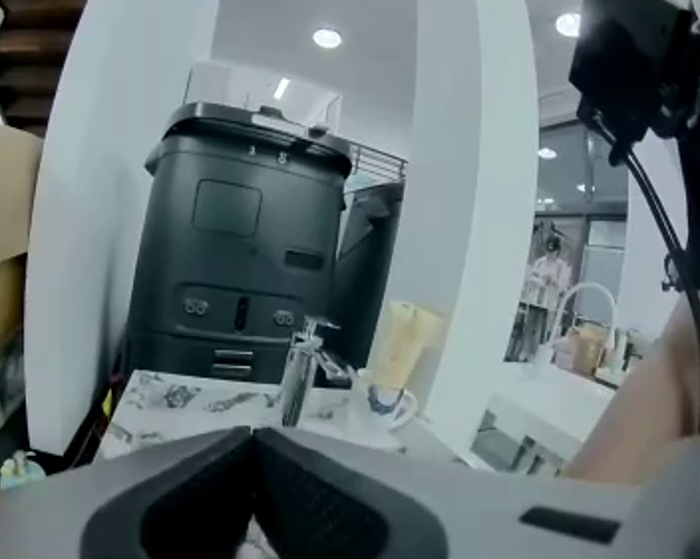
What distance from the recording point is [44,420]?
0.425 metres

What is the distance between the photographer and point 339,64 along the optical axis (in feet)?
17.299

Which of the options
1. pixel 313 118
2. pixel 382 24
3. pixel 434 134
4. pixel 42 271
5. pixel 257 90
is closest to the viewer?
pixel 42 271

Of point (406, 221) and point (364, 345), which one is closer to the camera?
point (406, 221)

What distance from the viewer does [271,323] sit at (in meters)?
0.745

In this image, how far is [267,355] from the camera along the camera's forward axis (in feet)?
2.464

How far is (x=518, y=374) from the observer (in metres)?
0.934

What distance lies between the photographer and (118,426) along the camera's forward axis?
221 mm

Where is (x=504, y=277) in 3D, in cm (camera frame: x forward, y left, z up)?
(64.6, -32.8, 0.5)

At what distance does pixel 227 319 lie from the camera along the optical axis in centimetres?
68.4

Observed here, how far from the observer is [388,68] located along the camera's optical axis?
5.348 metres

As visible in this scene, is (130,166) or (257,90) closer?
(130,166)

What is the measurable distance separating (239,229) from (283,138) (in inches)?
9.68

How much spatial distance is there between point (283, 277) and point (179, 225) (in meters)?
0.289

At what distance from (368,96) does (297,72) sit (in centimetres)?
160.4

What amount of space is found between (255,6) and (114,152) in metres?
5.271

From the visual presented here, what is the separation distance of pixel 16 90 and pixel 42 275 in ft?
7.241

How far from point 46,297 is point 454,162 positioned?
3.040ft

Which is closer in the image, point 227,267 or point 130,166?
point 227,267

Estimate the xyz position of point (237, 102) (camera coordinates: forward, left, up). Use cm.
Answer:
(535.9, 210.1, 371.6)

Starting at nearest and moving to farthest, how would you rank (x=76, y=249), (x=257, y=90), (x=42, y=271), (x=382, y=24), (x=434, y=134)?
(x=42, y=271) < (x=76, y=249) < (x=434, y=134) < (x=382, y=24) < (x=257, y=90)

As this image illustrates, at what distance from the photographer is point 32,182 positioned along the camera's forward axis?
371mm

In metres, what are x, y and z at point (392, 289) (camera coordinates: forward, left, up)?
(0.776, -0.107, -0.025)
